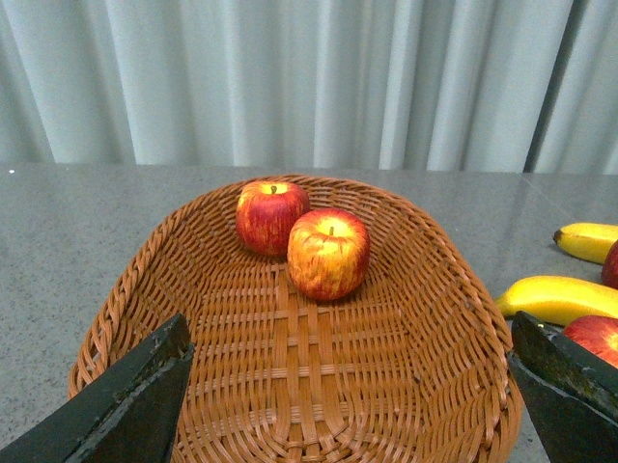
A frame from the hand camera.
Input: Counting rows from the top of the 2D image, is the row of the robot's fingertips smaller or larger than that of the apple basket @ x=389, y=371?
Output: Smaller
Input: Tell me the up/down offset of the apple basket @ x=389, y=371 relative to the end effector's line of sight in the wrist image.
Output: Down 141 millimetres
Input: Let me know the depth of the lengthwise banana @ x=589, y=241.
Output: Approx. 395 millimetres
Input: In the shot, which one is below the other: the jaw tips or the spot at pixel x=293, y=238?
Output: The jaw tips
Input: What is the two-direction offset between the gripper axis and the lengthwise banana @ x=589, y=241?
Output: Right 283 millimetres, down 132 millimetres
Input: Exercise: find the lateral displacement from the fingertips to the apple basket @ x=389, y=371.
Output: Right 46 millimetres
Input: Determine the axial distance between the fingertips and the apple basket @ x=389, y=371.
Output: Approx. 103 millimetres
